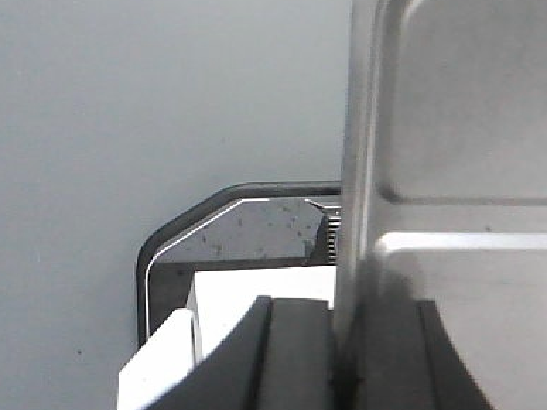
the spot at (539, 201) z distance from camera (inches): 5.5
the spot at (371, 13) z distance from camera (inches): 4.7
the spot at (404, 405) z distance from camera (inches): 3.5
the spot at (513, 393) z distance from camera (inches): 5.9
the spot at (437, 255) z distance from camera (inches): 5.3
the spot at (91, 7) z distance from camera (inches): 36.5
